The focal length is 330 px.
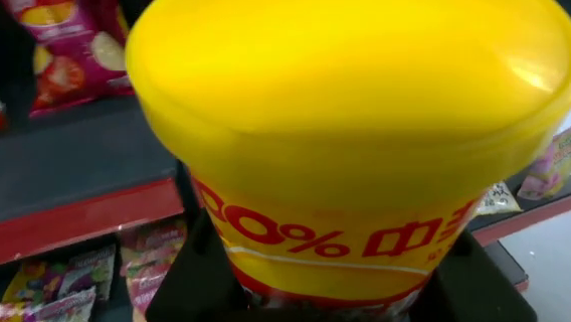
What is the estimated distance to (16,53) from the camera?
0.470 m

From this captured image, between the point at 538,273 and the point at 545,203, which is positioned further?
the point at 538,273

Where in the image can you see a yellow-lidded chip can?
(356, 133)

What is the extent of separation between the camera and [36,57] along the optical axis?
0.420 m

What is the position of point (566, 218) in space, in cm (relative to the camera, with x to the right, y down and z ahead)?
(125.0, 25.7, 139.7)

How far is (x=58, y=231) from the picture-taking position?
1.031ft

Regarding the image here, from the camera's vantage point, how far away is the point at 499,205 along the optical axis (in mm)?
746

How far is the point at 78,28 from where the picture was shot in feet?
1.294

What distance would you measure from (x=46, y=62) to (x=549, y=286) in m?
1.618

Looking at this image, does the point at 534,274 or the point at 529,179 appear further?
the point at 534,274

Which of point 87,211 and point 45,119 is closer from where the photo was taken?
point 87,211

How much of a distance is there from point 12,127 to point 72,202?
200 mm

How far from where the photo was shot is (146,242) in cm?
73.4

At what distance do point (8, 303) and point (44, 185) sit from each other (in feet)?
1.704

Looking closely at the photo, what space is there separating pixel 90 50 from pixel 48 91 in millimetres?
77

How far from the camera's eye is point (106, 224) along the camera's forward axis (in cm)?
32.3

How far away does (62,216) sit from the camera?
0.311 meters

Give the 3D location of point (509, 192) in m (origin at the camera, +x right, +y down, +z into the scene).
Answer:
(0.545, 0.078, 0.772)
